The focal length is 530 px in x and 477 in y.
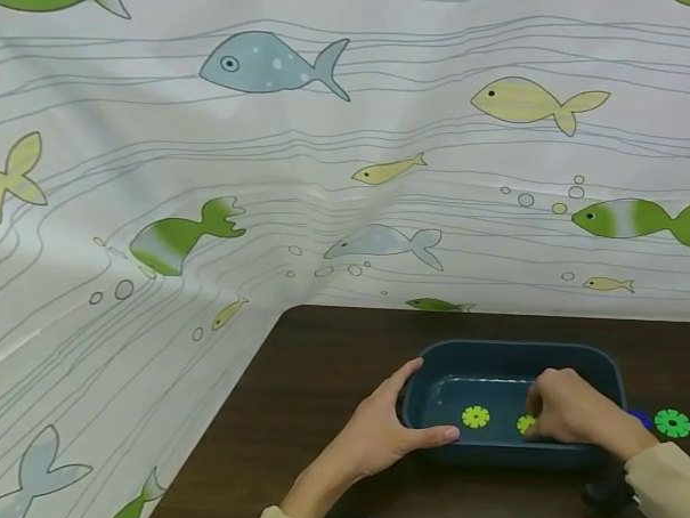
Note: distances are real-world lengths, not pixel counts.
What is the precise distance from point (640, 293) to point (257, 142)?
0.527 m

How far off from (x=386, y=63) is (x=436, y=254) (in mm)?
297

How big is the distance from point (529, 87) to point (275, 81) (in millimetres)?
262

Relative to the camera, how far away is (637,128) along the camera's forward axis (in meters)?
0.513

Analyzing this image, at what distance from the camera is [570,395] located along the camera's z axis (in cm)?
51.0

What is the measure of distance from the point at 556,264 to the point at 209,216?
43.7cm

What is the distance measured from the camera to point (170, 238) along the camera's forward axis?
2.191 ft

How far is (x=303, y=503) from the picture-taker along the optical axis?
486mm

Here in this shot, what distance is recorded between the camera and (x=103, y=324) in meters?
0.530

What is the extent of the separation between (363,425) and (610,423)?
241 millimetres

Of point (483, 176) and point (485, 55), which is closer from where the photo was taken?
point (485, 55)

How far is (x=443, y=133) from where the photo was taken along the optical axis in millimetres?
589

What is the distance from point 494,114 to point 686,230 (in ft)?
0.942

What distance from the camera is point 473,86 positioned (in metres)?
0.545

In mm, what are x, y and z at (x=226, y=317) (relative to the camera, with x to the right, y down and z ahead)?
(-135, 79, 710)

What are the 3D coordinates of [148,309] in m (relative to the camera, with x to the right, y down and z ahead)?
(-0.177, 0.053, 0.578)

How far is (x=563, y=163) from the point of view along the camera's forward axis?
568mm

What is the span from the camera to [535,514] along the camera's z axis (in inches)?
19.89

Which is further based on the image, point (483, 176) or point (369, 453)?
point (483, 176)

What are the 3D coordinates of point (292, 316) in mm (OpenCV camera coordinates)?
(-72, 96, 853)
